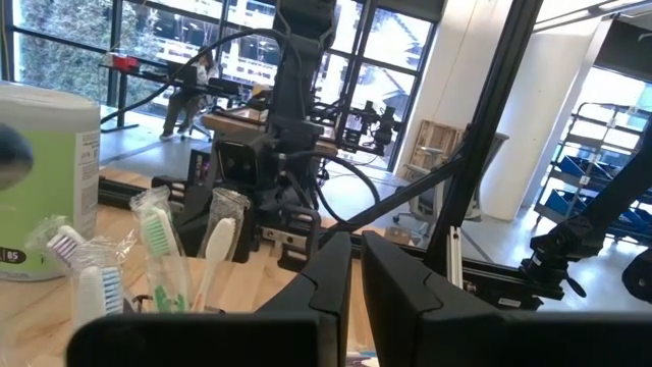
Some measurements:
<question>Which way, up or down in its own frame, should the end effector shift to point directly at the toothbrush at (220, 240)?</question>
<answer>down</answer>
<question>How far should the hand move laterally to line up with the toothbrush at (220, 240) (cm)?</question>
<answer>left: 8.4 centimeters</answer>
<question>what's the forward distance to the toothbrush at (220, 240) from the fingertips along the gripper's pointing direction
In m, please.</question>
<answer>0.102 meters</answer>
